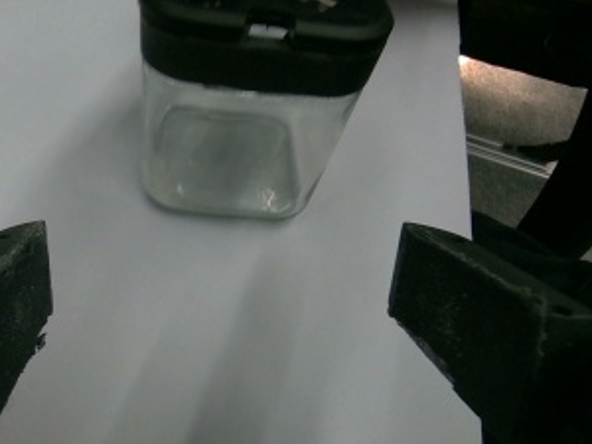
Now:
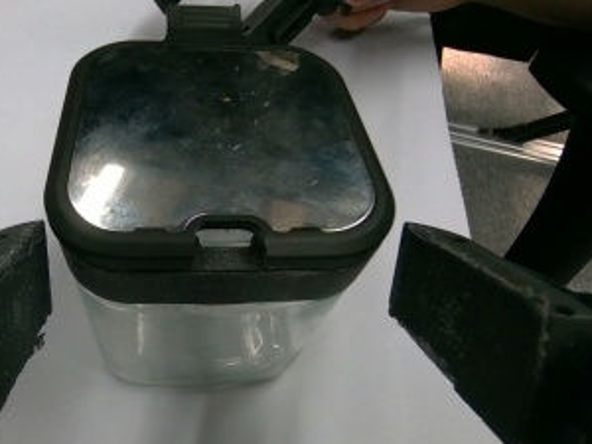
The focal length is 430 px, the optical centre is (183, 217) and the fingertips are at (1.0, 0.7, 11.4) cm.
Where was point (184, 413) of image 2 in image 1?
[205, 240]
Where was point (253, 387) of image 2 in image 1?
[268, 227]
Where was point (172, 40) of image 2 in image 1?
out of view
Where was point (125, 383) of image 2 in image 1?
[154, 205]
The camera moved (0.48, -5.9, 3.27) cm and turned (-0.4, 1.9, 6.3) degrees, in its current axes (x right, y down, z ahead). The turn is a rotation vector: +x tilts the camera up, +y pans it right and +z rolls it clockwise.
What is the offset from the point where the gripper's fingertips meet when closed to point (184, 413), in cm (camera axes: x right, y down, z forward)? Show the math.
Match in image 1: (205, 240)
Lens distortion: small
Corrected for the turn = (205, 240) rotated by (0.4, -1.9, -6.3) degrees = (193, 235)
Disparity in y = 235 - 413 = -178 px
Pixels from centre = 235 - 217 = 18 px
Depth = (focal length × move down - pixels from centre × move ahead) / disparity = (430 × (-5.9) - 18 × 3.27) / (-178) = (-2537 - 58.86) / (-178) = -2595.86 / (-178) = 14.6 cm
Right of the camera = (x - centre x) × depth / focal length = (184 - 183) × 14.6 / 430 = 0.0 cm
Down from the camera = (y - centre y) × depth / focal length = (413 - 217) × 14.6 / 430 = 6.7 cm
From the fingertips = (right, down, depth) - fingertips = (0.0, 6.7, 14.6) - (1.0, 0.7, 11.4) = (-1.0, 6.0, 3.2) cm
Between the fingers? no
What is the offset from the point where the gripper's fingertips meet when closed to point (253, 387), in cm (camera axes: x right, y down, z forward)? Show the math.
Match in image 1: (268, 227)
Lens distortion: small
Corrected for the turn = (268, 227) rotated by (0.4, -1.9, -6.3) degrees = (254, 215)
Disparity in y = 215 - 387 = -172 px
Pixels from centre = 215 - 217 = -2 px
Depth = (focal length × move down - pixels from centre × move ahead) / disparity = (430 × (-5.9) - (-2) × 3.27) / (-172) = (-2537 - (-6.54)) / (-172) = -2530.46 / (-172) = 14.7 cm
Right of the camera = (x - centre x) × depth / focal length = (253 - 183) × 14.7 / 430 = 2.4 cm
Down from the camera = (y - centre y) × depth / focal length = (387 - 217) × 14.7 / 430 = 5.8 cm
From the fingertips = (right, down, depth) - fingertips = (2.4, 5.8, 14.7) - (1.0, 0.7, 11.4) = (1.4, 5.1, 3.3) cm
Between the fingers? no
